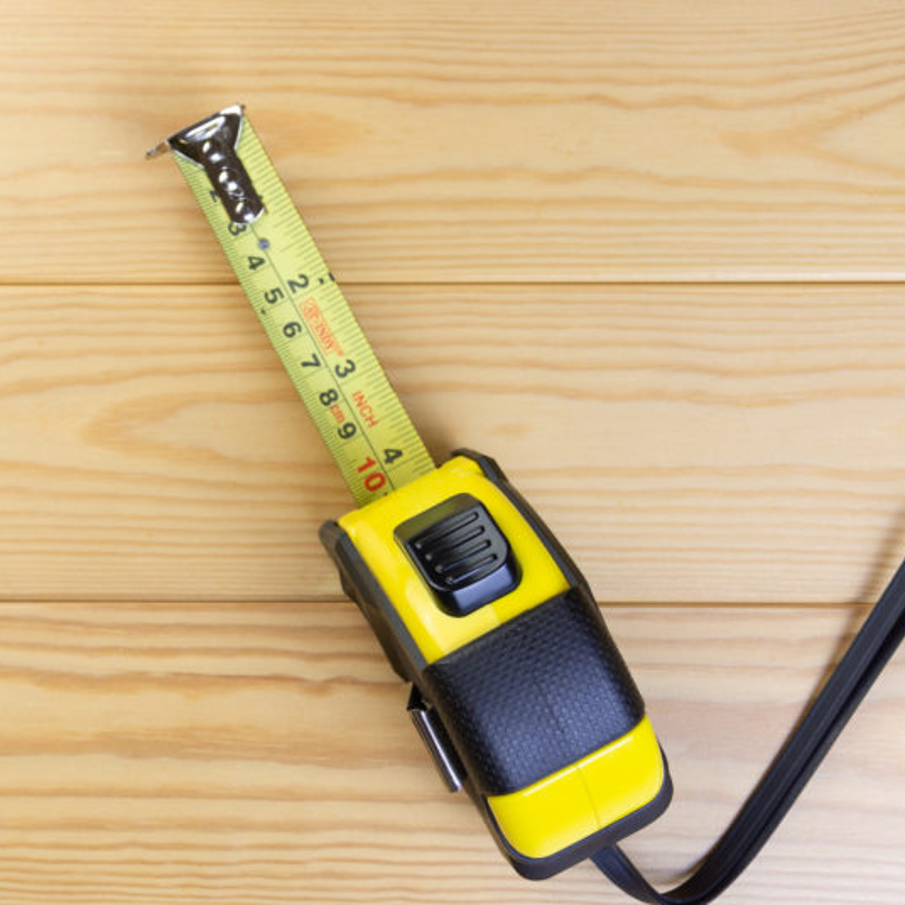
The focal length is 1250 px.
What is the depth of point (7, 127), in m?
0.315
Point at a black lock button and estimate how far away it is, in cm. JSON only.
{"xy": [460, 554], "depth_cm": 26.3}
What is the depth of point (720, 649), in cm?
31.2
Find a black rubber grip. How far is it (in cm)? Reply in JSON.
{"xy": [534, 694], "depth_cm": 26.8}
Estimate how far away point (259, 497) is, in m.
0.313
